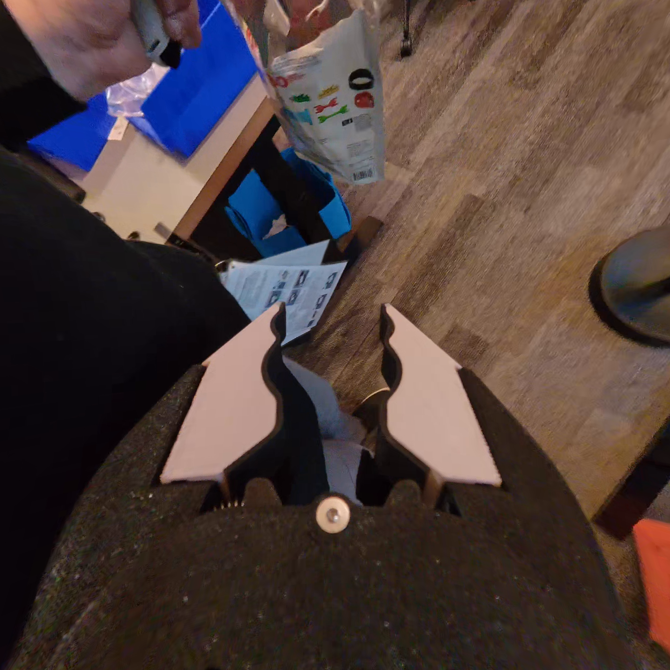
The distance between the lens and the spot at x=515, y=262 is 1.056 m.
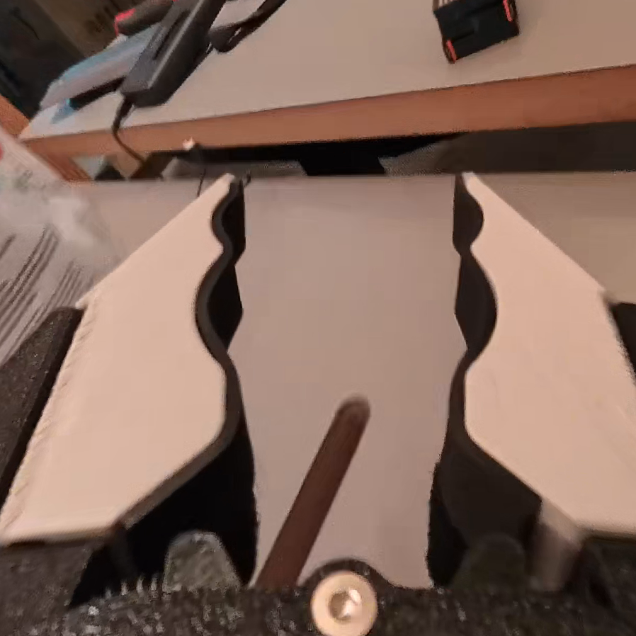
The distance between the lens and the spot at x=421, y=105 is 0.307 m.
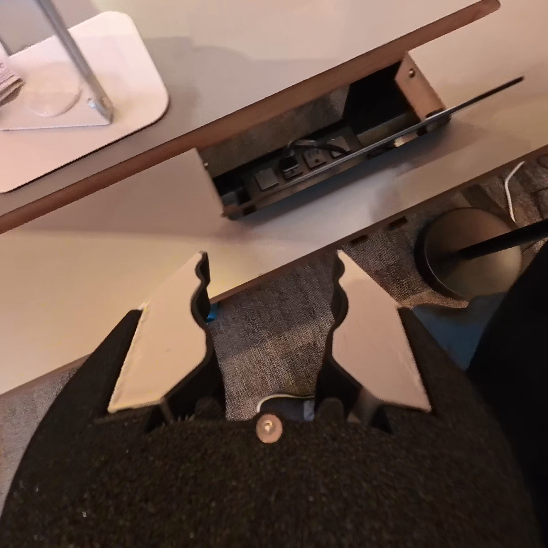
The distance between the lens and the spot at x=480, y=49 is 0.258 m.
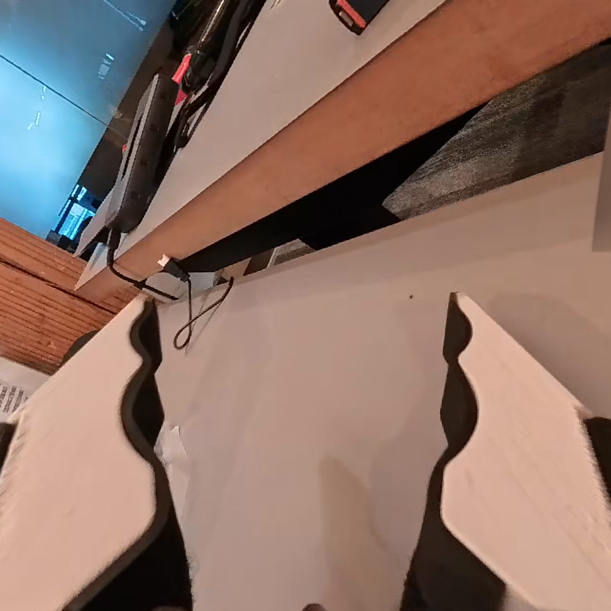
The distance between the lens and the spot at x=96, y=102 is 2.268 m.
